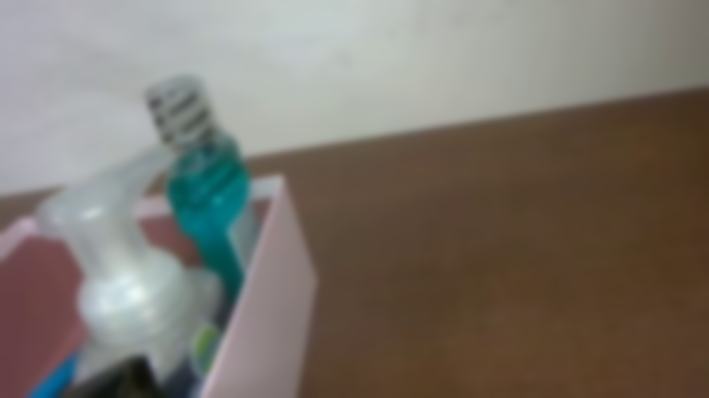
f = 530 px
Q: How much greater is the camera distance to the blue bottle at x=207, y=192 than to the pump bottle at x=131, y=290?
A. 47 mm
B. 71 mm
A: B. 71 mm
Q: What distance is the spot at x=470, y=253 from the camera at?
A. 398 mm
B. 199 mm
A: A. 398 mm
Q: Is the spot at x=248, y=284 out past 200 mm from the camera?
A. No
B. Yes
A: B. Yes
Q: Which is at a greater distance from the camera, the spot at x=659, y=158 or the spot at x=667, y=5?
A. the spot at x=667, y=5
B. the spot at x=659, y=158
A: A. the spot at x=667, y=5
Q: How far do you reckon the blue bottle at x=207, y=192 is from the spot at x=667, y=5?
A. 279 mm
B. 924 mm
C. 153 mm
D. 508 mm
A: D. 508 mm
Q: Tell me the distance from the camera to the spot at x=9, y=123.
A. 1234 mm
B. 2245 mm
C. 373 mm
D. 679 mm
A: D. 679 mm
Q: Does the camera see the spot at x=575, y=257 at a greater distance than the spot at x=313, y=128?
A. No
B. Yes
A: A. No
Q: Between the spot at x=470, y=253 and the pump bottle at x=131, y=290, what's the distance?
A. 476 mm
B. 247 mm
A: B. 247 mm
